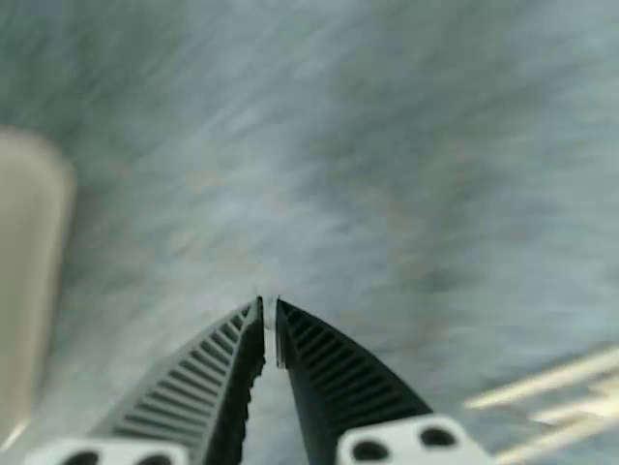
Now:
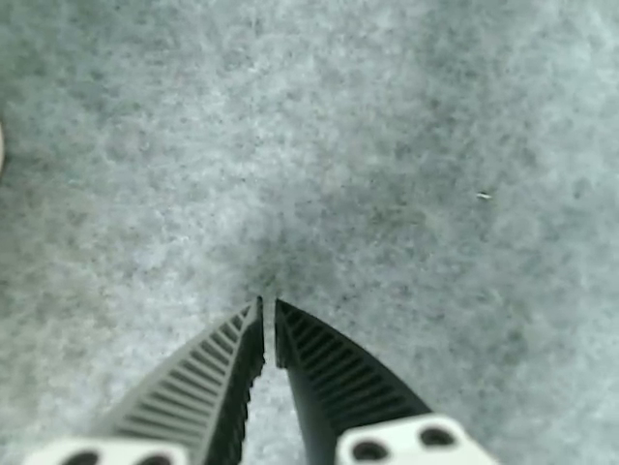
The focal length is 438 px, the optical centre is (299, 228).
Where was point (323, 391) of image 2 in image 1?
on the gripper
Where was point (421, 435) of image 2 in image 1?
on the gripper
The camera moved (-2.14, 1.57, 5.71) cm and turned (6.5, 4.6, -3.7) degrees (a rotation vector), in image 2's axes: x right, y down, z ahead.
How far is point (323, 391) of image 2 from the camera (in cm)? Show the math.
Match in image 1: it moves with the camera, so can't triangulate
Depth by eye: about 8.4 cm
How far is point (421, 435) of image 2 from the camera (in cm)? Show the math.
Match in image 1: it moves with the camera, so can't triangulate
Depth by eye: about 6.8 cm
